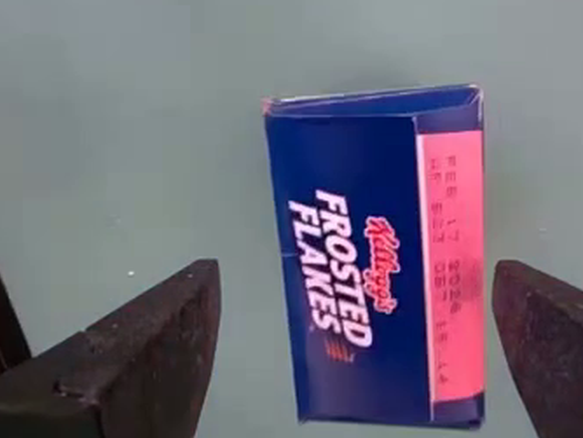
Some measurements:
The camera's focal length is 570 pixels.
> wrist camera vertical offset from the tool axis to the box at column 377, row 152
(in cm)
Up: 2.5 cm
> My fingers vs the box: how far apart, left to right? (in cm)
Right: 0.3 cm
